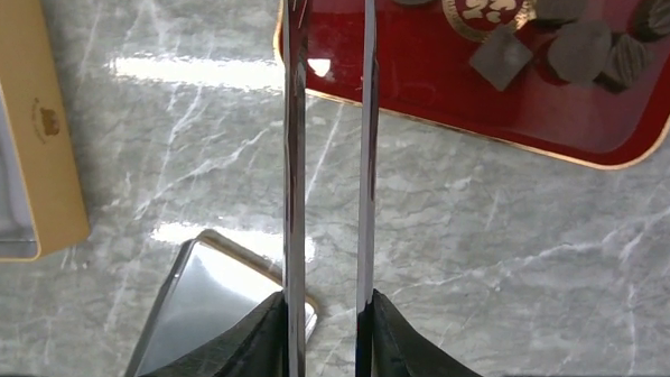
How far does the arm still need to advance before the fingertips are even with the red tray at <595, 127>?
154mm
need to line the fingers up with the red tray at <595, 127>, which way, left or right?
right
